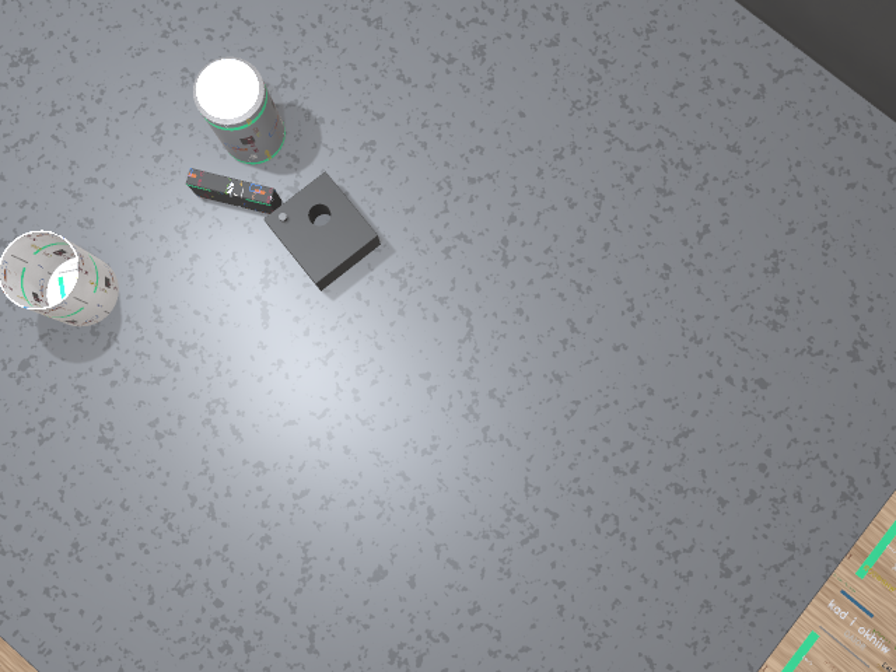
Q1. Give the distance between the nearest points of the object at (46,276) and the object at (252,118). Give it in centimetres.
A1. 17cm

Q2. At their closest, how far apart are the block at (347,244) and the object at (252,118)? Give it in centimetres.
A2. 6cm

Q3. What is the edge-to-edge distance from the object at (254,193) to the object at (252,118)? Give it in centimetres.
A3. 3cm

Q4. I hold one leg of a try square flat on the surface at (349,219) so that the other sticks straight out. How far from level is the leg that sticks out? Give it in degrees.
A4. 90 deg

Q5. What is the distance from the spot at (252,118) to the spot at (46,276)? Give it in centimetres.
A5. 28cm

